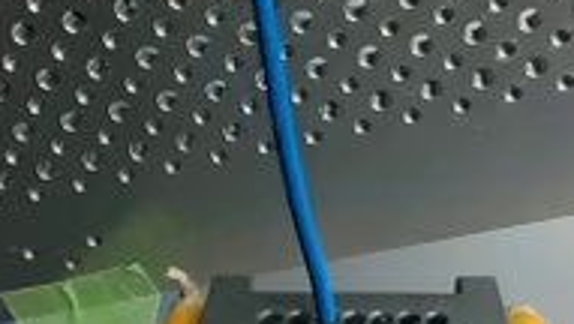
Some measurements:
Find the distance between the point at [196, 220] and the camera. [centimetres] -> 39.3 centimetres
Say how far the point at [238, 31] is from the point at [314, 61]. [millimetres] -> 31 millimetres
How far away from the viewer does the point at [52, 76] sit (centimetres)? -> 35.6 centimetres
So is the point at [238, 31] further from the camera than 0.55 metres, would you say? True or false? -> false
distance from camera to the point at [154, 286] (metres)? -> 0.418 metres
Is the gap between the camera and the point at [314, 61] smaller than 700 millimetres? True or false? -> true
